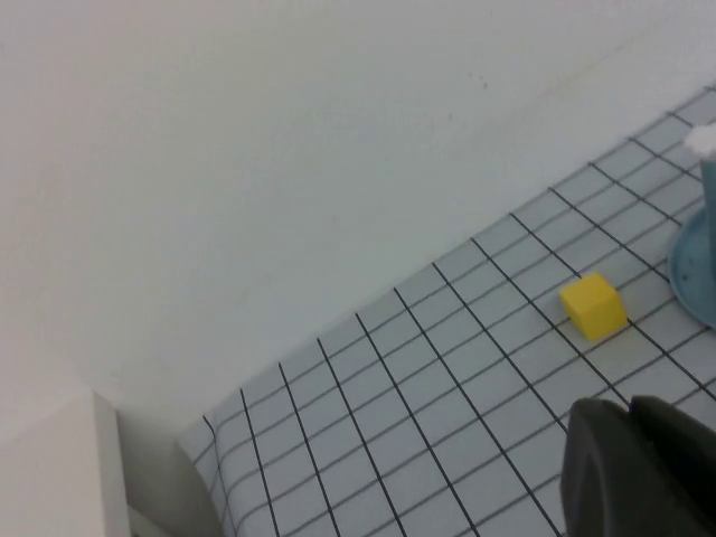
between pixel (687, 376) and pixel (205, 354) which is further from camera
Answer:
pixel (205, 354)
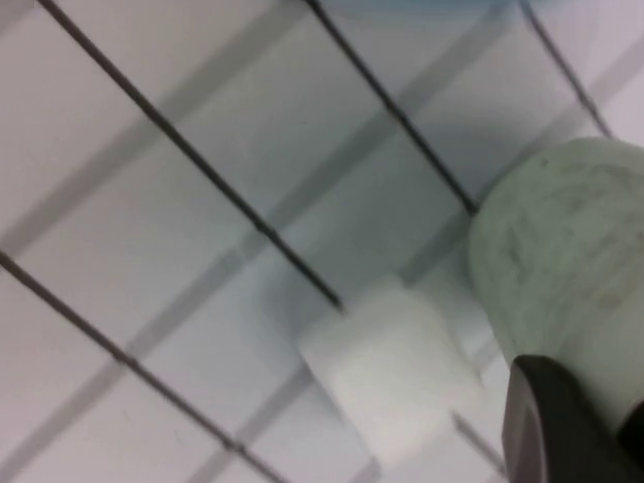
between pixel (415, 263) and pixel (3, 136) which is further from camera
Answer:
pixel (415, 263)
